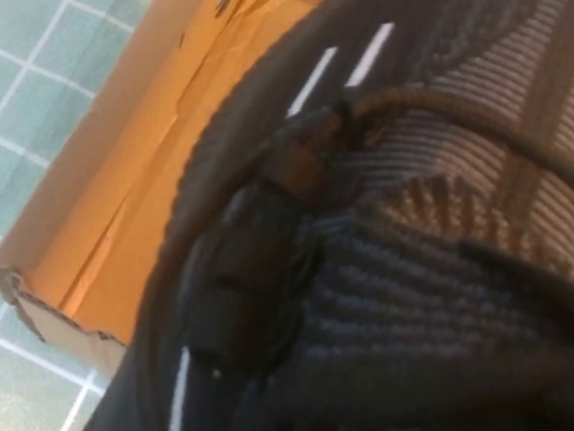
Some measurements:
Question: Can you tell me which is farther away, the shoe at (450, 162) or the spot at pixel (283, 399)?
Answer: The shoe at (450, 162) is further.

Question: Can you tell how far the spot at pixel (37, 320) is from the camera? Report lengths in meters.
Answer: It's roughly 0.307 metres from the lens.

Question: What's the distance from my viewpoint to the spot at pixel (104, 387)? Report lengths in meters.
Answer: Estimated at 0.387 metres.

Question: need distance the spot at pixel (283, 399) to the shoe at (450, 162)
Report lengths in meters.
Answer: Around 0.051 metres, point to point.

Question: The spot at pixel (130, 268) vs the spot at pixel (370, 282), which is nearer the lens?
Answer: Looks like the spot at pixel (370, 282).

